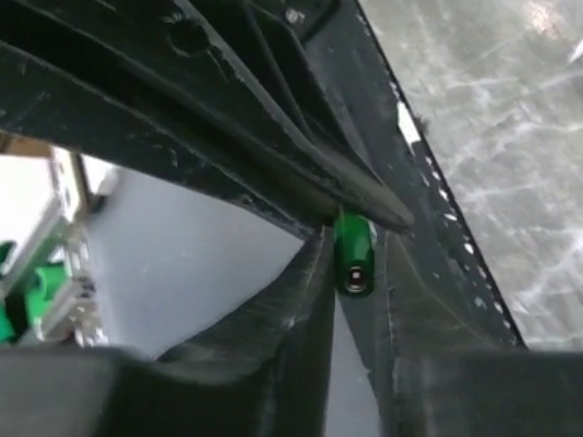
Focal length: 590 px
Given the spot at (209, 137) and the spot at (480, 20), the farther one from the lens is the spot at (480, 20).
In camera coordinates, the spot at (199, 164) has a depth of 15.3 cm.
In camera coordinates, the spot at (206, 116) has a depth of 14.8 cm.
